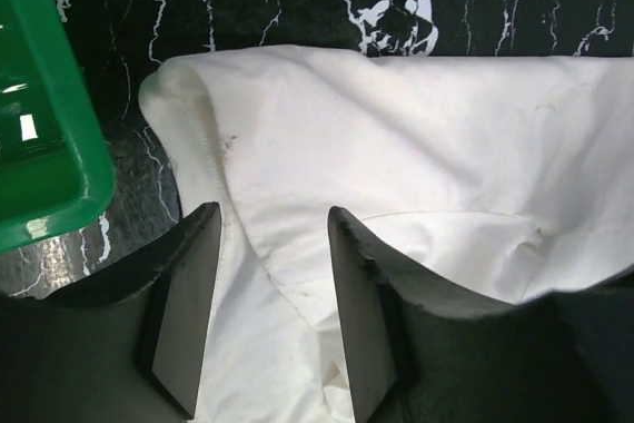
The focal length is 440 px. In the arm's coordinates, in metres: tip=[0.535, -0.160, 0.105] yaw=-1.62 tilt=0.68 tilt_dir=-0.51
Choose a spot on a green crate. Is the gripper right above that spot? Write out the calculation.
Green crate: at (17, 166)
Where the gripper would land: (229, 166)
Gap right in the picture: about -0.092 m
Gap up in the picture: about 0.002 m
Picture right, in the arm's axes = (cos(yaw), sin(yaw)) = (cos(-1.62), sin(-1.62)) = (-0.049, -0.999)
Picture up, in the arm's axes = (-sin(yaw), cos(yaw)) = (0.999, -0.049)
Move = gap right * picture right + gap up * picture up = -0.092 * (-0.049, -0.999) + 0.002 * (0.999, -0.049) = (0.007, 0.092) m
Goal = tip + move = (0.535, -0.160) + (0.007, 0.092) = (0.542, -0.068) m
Distance to move = sqrt(0.007^2 + 0.092^2) = 0.092 m
Lined up (within 0.02 m)? 0.092 >= 0.02, so no
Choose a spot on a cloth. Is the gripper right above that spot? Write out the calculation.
Cloth: at (489, 167)
Where the gripper would land: (229, 166)
Gap right in the picture: about 0.178 m
Gap up in the picture: about -0.019 m
Picture right, in the arm's axes = (cos(yaw), sin(yaw)) = (cos(-1.62), sin(-1.62)) = (-0.049, -0.999)
Picture up, in the arm's axes = (-sin(yaw), cos(yaw)) = (0.999, -0.049)
Move = gap right * picture right + gap up * picture up = 0.178 * (-0.049, -0.999) + (-0.019) * (0.999, -0.049) = (-0.028, -0.177) m
Goal = tip + move = (0.535, -0.160) + (-0.028, -0.177) = (0.507, -0.337) m
Distance to move = sqrt((-0.028)^2 + (-0.177)^2) = 0.179 m
Lined up (within 0.02 m)? 0.179 >= 0.02, so no
